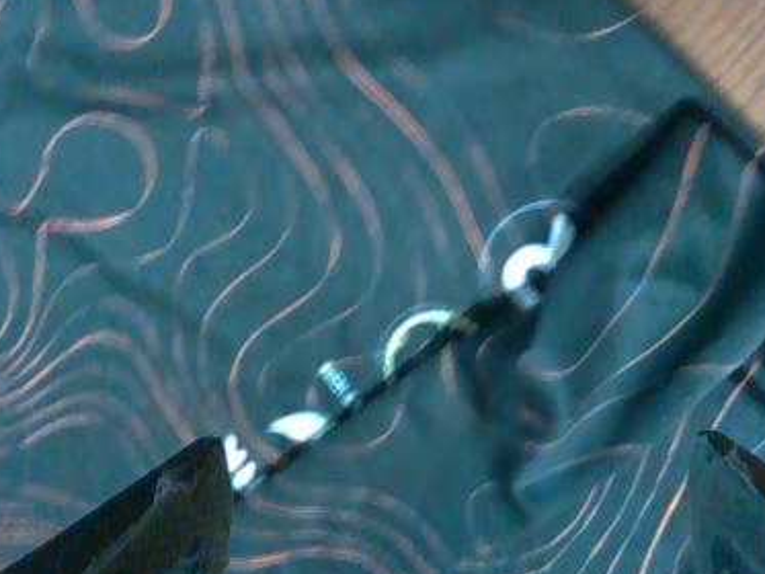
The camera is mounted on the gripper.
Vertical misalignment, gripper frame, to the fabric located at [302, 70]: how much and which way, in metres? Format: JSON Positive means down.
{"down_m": -0.033}
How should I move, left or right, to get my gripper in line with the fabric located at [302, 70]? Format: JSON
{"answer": "left"}
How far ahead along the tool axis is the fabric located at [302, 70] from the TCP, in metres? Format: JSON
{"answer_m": 0.148}
